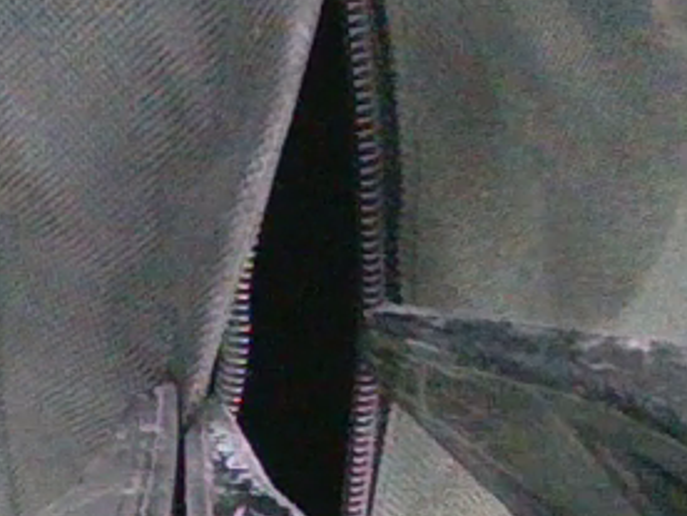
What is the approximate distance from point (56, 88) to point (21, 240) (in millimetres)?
27

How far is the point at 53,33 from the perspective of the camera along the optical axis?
0.152 metres

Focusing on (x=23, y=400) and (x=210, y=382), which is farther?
(x=23, y=400)

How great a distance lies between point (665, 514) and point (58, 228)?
98mm

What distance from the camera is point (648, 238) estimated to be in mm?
215

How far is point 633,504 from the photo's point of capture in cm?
11.6

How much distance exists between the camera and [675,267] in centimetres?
22.2

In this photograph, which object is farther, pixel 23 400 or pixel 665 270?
pixel 665 270

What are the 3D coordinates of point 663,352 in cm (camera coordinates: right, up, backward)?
(3.0, -0.9, -10.8)

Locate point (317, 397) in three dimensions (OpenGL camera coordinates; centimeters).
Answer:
(-0.4, -2.1, -15.8)

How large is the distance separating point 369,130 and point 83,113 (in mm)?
42

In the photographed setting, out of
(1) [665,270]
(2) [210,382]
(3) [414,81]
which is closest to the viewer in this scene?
(2) [210,382]

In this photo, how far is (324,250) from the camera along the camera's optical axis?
15.7 cm

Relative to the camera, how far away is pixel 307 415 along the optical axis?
0.520 feet

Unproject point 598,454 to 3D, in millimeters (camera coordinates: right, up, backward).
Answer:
(26, -20, -114)

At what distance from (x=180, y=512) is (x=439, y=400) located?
39mm

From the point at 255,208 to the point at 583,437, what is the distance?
5.2 cm

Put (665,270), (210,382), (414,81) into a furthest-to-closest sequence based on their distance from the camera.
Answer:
1. (665,270)
2. (414,81)
3. (210,382)

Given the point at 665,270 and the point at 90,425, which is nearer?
the point at 90,425

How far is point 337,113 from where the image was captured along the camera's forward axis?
0.150 meters

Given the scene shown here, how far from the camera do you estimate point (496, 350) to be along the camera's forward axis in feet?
0.397

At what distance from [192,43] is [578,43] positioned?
76 mm

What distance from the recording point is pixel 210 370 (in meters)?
0.141
